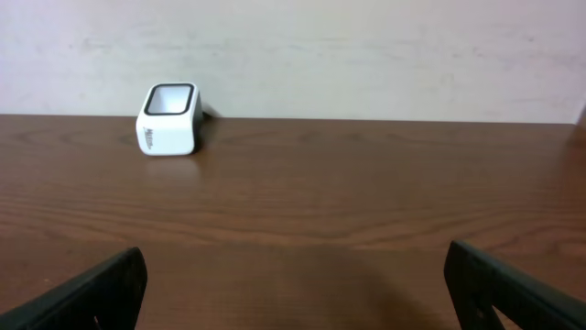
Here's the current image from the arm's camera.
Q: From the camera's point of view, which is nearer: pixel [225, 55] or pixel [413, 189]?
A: Pixel [413, 189] sits closer.
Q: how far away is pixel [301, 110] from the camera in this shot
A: About 60.4 cm from the camera.
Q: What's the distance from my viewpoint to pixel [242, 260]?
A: Approximately 30.1 cm.
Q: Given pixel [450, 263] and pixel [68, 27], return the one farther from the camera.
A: Pixel [68, 27] is the farther one.
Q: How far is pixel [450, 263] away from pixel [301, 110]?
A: Around 53.1 cm.
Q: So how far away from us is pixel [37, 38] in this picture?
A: Looks like 55.8 cm.
